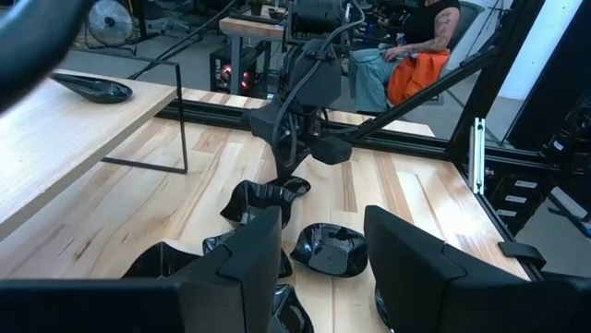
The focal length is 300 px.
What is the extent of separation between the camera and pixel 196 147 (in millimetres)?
566

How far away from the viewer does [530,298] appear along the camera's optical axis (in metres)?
0.040

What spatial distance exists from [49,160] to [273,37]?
164.9 centimetres

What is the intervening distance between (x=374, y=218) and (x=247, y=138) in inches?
21.30

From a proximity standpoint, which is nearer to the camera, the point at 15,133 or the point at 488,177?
the point at 15,133

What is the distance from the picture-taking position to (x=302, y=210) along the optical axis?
457mm

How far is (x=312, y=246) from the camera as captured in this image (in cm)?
37.0

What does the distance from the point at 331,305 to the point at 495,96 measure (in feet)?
1.659

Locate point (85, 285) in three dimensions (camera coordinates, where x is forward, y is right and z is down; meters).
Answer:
(0.035, -0.025, 0.014)

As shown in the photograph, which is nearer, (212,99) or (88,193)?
(88,193)

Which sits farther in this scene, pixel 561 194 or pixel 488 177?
pixel 561 194

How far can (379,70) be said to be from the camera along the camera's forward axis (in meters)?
2.015

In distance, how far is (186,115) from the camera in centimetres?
64.4

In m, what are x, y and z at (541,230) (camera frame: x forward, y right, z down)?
(1.778, 1.468, 0.369)

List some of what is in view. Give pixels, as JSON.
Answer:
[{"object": "person", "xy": [412, 51]}]

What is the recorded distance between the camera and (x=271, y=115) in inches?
15.09

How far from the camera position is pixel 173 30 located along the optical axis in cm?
392.4

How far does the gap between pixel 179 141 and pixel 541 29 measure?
11.743 ft
